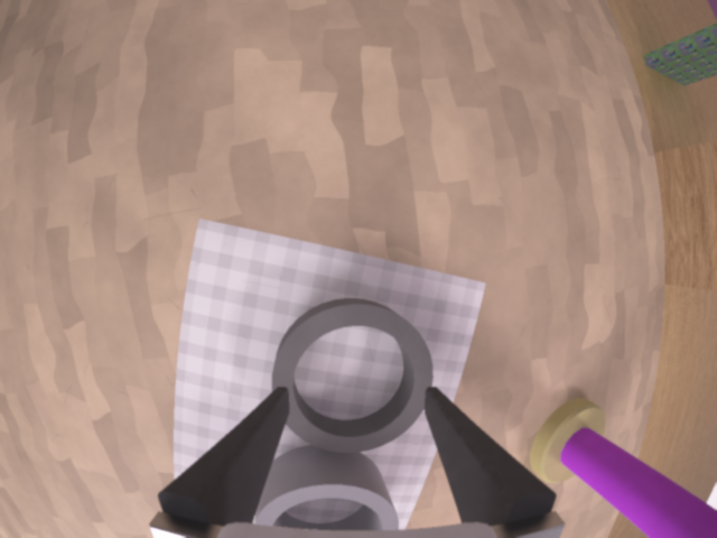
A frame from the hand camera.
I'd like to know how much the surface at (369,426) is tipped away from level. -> Roughly 90°.
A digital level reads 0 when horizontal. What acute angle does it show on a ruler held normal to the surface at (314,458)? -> Roughly 0°.
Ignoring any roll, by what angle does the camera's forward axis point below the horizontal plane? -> Roughly 80°.
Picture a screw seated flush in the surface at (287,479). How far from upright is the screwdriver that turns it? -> Roughly 90°.
